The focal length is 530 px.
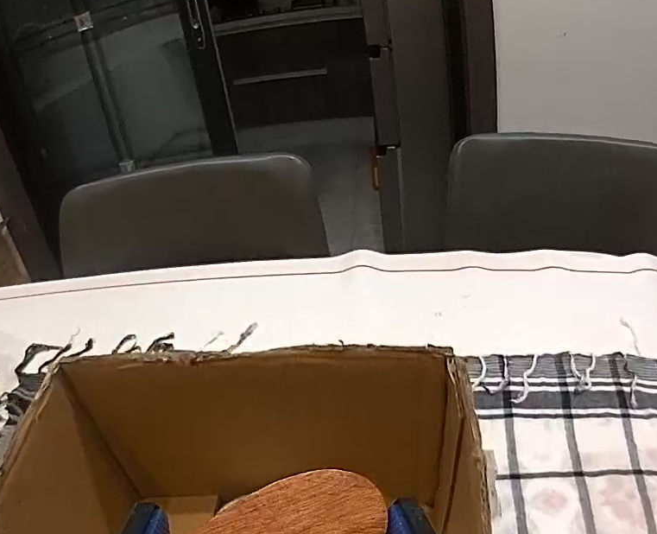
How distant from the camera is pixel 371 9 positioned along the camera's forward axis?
1.431m

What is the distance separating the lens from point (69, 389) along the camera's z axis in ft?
0.945

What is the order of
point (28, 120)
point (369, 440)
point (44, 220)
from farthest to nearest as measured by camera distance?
point (44, 220) → point (28, 120) → point (369, 440)

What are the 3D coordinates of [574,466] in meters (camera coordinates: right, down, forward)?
(0.191, 0.140, 0.353)

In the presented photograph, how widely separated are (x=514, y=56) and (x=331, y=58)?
2081 millimetres

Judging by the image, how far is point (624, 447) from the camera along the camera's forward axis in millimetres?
360

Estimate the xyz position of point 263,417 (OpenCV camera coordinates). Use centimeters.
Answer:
(-3.7, 8.6, 29.6)

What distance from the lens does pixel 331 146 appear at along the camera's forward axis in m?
3.064

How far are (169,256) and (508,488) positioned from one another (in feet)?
1.643

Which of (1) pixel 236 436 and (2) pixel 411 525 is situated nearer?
(2) pixel 411 525

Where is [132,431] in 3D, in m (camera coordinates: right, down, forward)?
(-0.126, 0.103, 0.314)

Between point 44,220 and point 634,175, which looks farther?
point 44,220

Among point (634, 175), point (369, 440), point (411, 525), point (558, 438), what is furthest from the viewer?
point (634, 175)

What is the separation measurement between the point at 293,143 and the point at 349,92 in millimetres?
489

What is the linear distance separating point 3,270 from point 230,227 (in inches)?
53.02

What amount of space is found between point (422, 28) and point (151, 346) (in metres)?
1.277

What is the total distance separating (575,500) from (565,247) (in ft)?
1.258

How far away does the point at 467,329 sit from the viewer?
19.70 inches

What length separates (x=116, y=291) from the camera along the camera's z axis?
24.92 inches

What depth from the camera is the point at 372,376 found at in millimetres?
272

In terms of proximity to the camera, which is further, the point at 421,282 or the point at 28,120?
the point at 28,120

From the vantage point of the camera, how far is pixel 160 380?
0.939 ft

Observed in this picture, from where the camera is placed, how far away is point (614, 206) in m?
0.626
